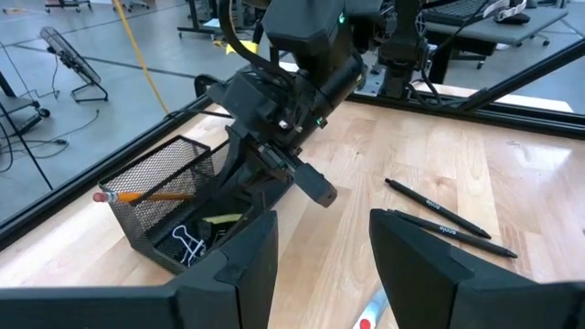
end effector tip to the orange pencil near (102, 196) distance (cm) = 19.2
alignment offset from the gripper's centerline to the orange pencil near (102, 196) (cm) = left 15.6, then down 4.1
